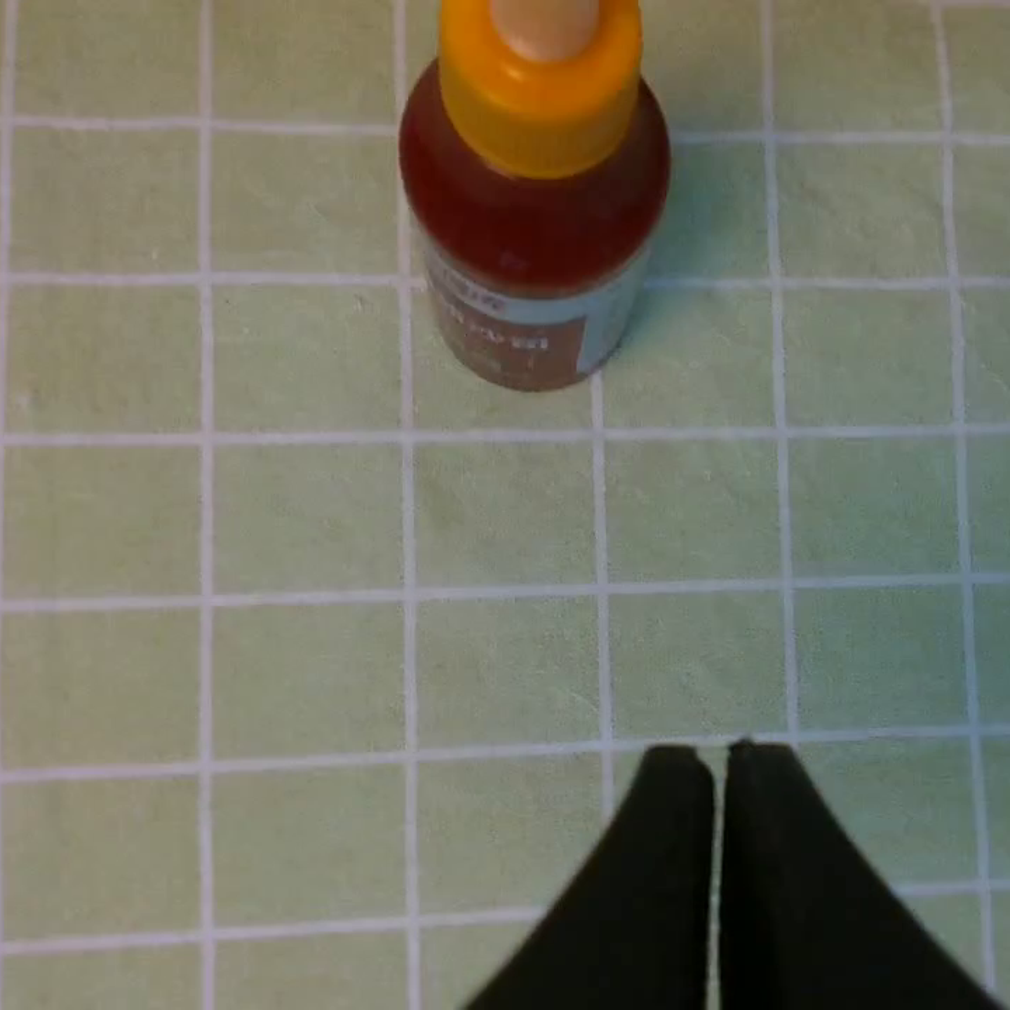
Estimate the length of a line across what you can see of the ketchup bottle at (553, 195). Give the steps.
Physical span ≈ 4.6 cm
Opposite edges: (407, 195), (664, 195)
Span in the image = 664 - 407 = 257 px
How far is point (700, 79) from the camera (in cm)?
33.7
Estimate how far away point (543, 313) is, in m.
0.25
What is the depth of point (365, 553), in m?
0.31
